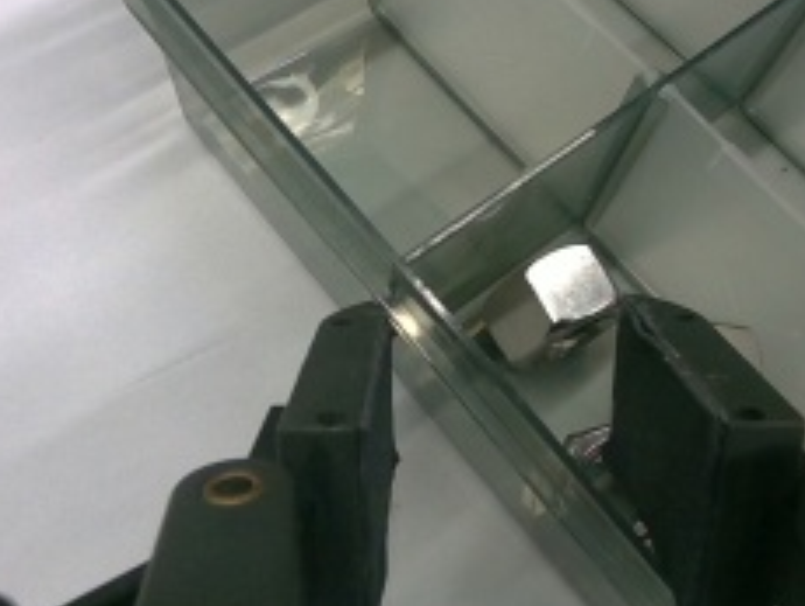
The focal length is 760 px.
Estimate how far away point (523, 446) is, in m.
0.090
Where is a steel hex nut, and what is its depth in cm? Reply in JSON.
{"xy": [551, 306], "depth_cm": 11.6}
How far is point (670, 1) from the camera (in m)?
0.159
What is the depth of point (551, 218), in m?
0.128
